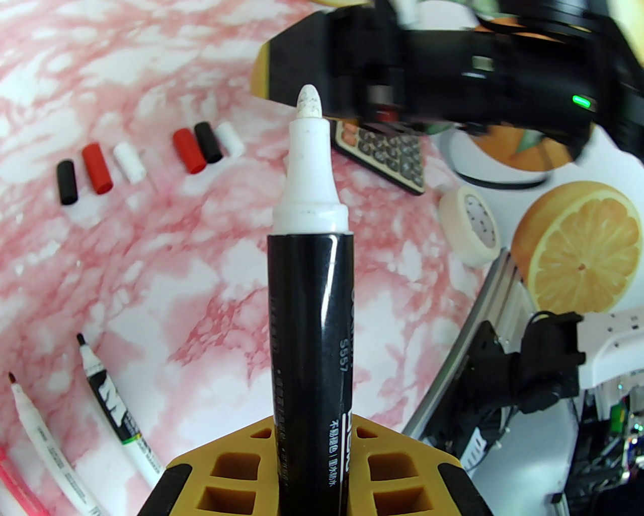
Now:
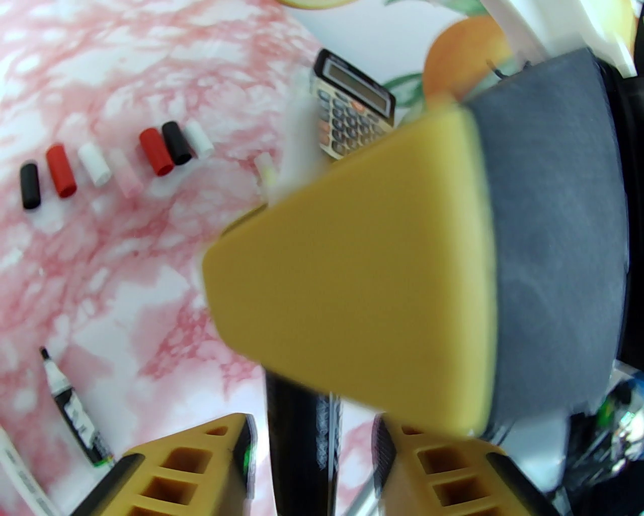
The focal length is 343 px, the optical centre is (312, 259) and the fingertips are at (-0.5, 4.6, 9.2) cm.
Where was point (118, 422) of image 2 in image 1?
[148, 402]
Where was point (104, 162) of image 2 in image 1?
[139, 160]
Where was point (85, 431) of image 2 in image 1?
[116, 410]
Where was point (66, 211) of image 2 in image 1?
[102, 207]
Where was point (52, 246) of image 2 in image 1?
[89, 239]
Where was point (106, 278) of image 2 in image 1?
[141, 270]
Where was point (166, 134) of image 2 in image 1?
[198, 133]
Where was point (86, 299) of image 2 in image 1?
[121, 288]
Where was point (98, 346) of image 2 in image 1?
[131, 333]
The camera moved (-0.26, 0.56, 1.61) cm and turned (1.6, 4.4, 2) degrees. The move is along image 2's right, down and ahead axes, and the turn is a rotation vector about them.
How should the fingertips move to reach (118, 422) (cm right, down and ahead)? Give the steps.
Match in image 1: (148, 402)
Lens distortion: small
With the camera's turn undone = (148, 402) rotated by (-1.6, -4.4, -2) degrees = (118, 426)
Disparity in y = 426 − 422 = 4 px, too small to triangulate
Depth ≈ 14.9 cm
Right of the camera ≈ -10.8 cm
Down from the camera ≈ 9.1 cm
Offset = (right, down, depth) − fingertips = (-10.8, 9.1, 14.9) − (-0.5, 4.6, 9.2) = (-10.3, 4.5, 5.7) cm
Between the fingers? no
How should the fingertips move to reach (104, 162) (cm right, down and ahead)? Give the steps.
Match in image 1: (139, 160)
Lens distortion: too large to triangulate
Depth ≈ 19.2 cm
Right of the camera ≈ -14.2 cm
Down from the camera ≈ -6.6 cm
Offset = (right, down, depth) − fingertips = (-14.2, -6.6, 19.2) − (-0.5, 4.6, 9.2) = (-13.7, -11.2, 10.0) cm
Between the fingers? no
